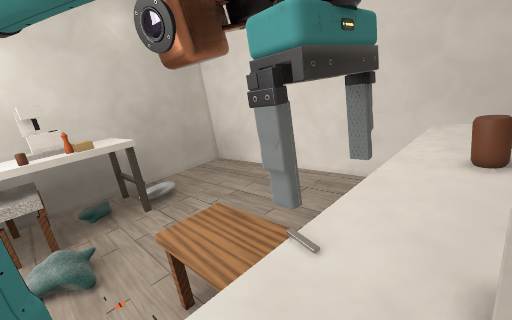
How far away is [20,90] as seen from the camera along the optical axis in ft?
9.79

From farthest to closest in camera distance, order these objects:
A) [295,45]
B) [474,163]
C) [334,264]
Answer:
[474,163], [334,264], [295,45]

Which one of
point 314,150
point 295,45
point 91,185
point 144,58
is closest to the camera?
point 295,45

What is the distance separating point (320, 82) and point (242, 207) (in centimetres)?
168.8

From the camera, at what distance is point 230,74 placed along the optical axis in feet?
13.27

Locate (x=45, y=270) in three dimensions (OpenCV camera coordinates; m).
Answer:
(-1.560, 0.819, 1.885)

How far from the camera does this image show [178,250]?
121.2cm

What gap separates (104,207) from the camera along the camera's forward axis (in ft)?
10.07

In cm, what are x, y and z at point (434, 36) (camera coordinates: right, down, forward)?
(147.6, -102.1, 210.4)

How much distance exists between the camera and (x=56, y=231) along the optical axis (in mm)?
2861

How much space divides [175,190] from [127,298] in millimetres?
1980

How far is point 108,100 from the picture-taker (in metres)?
3.61

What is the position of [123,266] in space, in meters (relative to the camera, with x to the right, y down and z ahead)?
(-1.039, 0.835, 1.996)

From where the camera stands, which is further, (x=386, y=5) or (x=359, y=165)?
(x=359, y=165)

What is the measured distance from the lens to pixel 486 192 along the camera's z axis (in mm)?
560

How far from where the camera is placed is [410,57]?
89.19 inches

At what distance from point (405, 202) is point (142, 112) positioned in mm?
4049

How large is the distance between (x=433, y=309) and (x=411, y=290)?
0.03 meters

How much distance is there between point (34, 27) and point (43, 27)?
0.09m

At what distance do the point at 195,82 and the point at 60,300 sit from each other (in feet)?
11.93

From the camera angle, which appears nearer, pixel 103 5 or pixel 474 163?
pixel 474 163

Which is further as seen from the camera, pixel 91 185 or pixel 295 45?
pixel 91 185

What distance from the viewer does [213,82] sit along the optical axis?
4421mm
